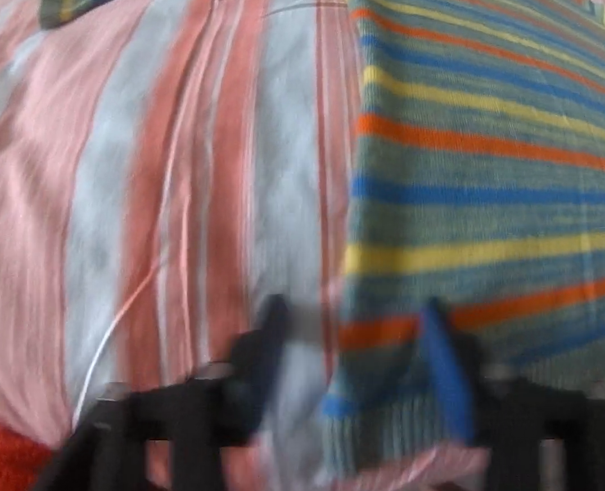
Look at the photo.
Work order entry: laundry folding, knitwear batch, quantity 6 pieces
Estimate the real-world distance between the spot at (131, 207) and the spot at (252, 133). Approximately 5.9 centimeters.
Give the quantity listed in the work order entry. 6 pieces
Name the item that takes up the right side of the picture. A multicoloured striped knit garment
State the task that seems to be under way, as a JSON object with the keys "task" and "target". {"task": "handling or folding a garment", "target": "striped knitwear"}
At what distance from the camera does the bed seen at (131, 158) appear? Approximately 12.8 centimeters.
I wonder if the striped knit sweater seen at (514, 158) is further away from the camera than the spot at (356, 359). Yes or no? Yes.
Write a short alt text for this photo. Gripper above fabrics on a bed
